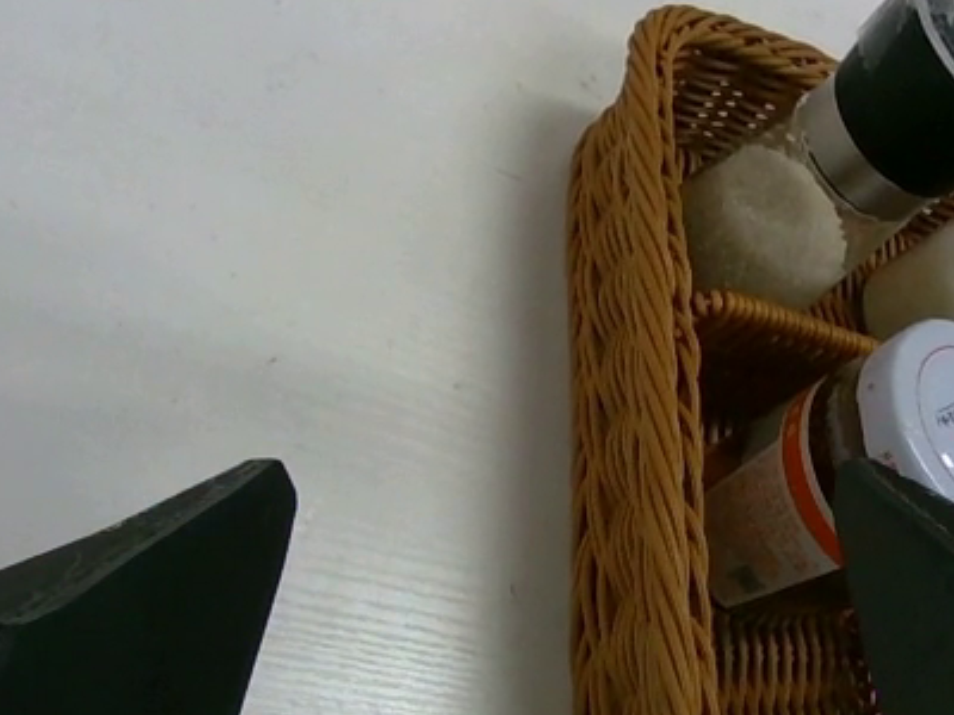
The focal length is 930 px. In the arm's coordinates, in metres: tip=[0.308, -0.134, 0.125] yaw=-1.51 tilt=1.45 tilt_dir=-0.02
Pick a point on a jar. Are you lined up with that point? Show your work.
Jar: pixel (917, 449)
Going straight down, the gripper lands at: (344, 646)
Offset right in the image ≈ 0.097 m
Offset up in the image ≈ 0.032 m
Image right, in the arm's axes = (cos(yaw), sin(yaw)) = (cos(-1.51), sin(-1.51)) = (0.061, -0.998)
Image up, in the arm's axes = (-sin(yaw), cos(yaw)) = (0.998, 0.061)
Move = offset right * image right + offset up * image up = 0.097 * (0.061, -0.998) + 0.032 * (0.998, 0.061) = (0.038, -0.095) m
Target = tip + move = (0.308, -0.134) + (0.038, -0.095) = (0.346, -0.229) m
Length of the move = sqrt(0.038^2 + (-0.095)^2) = 0.102 m
Lined up (within 0.02 m)? 0.102 >= 0.02, so no
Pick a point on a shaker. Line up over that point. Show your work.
Shaker: pixel (928, 79)
Going straight down, the gripper lands at: (344, 646)
Offset right in the image ≈ 0.092 m
Offset up in the image ≈ 0.123 m
Image right, in the arm's axes = (cos(yaw), sin(yaw)) = (cos(-1.51), sin(-1.51)) = (0.061, -0.998)
Image up, in the arm's axes = (-sin(yaw), cos(yaw)) = (0.998, 0.061)
Move = offset right * image right + offset up * image up = 0.092 * (0.061, -0.998) + 0.123 * (0.998, 0.061) = (0.128, -0.084) m
Target = tip + move = (0.308, -0.134) + (0.128, -0.084) = (0.436, -0.218) m
Length of the move = sqrt(0.128^2 + (-0.084)^2) = 0.153 m
Lined up before the move (within 0.02 m)? 0.153 >= 0.02, so no
